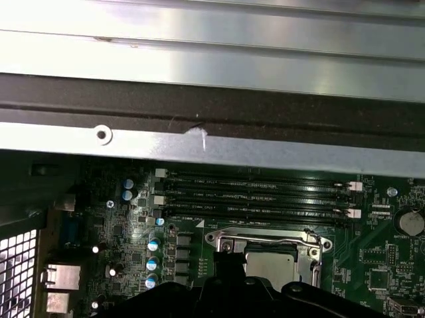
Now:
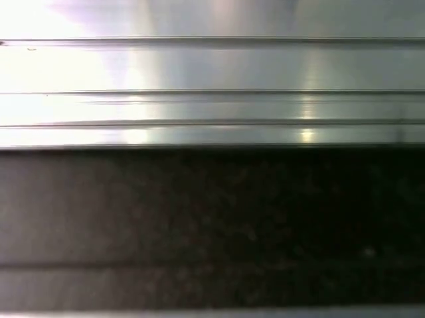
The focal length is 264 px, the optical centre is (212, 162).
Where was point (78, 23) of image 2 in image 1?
[176, 29]
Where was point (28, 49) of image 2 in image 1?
[134, 46]
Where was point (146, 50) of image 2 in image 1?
[229, 54]
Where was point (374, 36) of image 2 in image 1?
[414, 58]
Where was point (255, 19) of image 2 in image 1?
[319, 37]
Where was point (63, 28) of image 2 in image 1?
[164, 32]
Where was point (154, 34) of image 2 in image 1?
[237, 42]
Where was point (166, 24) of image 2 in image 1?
[247, 35]
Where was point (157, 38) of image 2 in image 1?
[239, 46]
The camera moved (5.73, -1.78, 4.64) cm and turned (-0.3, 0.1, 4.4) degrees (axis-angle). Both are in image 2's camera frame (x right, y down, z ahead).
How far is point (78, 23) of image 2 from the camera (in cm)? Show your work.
Same point in image 1: (176, 29)
Lens distortion: small
Without the rotation = (176, 29) rotated by (0.3, -0.1, -4.4) degrees = (165, 30)
Disparity in x = 165 - 78 = 87 px
Pixels from centre = 165 - 212 = -47 px
Depth = (focal length * move right - pixels from centre * move ahead) / disparity = (264 * 5.73 - (-47) * 4.64) / 87 = (1512.72 - (-218.08)) / 87 = 1730.8 / 87 = 19.9 cm
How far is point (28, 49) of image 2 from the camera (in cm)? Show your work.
Same point in image 1: (134, 46)
Lens distortion: small
Without the rotation = (134, 46) rotated by (0.3, -0.1, -4.4) degrees = (125, 51)
Disparity in x = 125 - 28 = 97 px
Pixels from centre = 125 - 212 = -87 px
Depth = (focal length * move right - pixels from centre * move ahead) / disparity = (264 * 5.73 - (-87) * 4.64) / 97 = (1512.72 - (-403.68)) / 97 = 1916.4 / 97 = 19.8 cm
